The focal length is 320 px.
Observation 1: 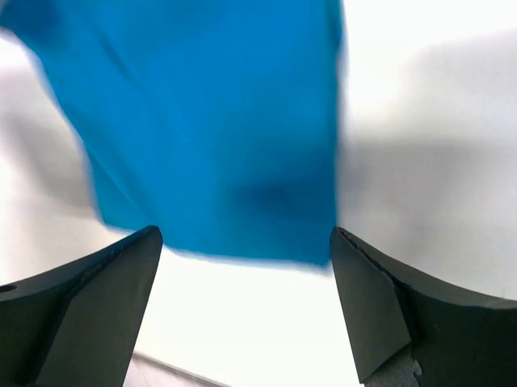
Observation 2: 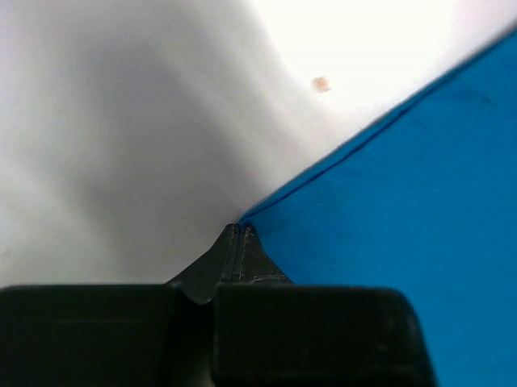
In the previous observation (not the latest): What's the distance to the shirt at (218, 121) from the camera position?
7.8 inches
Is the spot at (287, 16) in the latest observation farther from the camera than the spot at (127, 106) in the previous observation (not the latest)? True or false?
false
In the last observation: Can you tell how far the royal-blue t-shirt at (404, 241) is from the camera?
6.1 inches
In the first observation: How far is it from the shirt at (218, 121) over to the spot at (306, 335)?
8.0 inches
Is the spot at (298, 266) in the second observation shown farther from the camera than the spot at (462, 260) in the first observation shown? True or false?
false
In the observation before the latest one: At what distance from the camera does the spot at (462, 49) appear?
5.8 inches
